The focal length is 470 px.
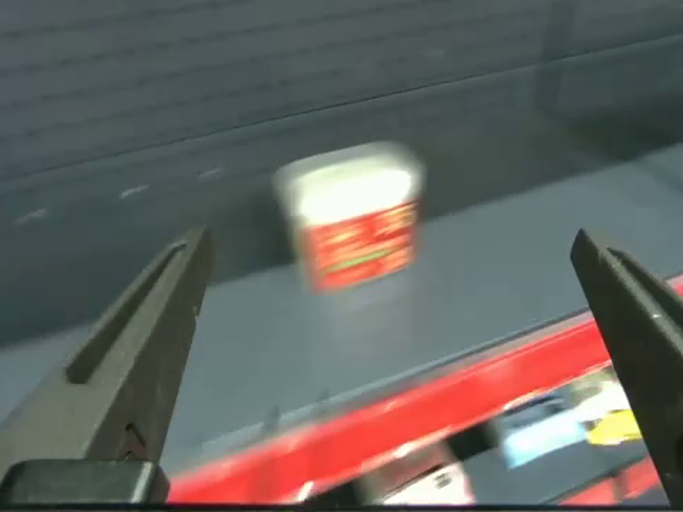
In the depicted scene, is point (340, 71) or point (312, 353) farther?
point (340, 71)

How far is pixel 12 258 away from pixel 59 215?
0.063m

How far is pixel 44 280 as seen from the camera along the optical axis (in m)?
0.424

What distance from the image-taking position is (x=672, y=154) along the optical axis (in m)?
0.457

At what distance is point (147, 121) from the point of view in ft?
1.558

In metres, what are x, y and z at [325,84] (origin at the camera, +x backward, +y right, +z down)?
(-0.506, -0.017, -0.182)

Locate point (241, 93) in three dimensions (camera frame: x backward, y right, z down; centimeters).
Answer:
(-48.7, -10.1, -16.6)

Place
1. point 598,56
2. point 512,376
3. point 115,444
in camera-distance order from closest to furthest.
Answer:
point 115,444 < point 512,376 < point 598,56

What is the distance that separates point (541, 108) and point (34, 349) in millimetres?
570

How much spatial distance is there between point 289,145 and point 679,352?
47.8 cm

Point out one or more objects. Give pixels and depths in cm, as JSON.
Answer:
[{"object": "shelf tub", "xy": [350, 216], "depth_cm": 33.4}]

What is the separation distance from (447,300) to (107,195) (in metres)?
0.369

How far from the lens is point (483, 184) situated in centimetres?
45.2

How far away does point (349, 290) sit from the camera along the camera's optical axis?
0.371m

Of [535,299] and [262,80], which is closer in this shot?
[535,299]

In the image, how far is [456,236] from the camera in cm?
40.1

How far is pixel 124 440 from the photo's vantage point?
3.13 inches

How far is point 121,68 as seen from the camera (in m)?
0.445
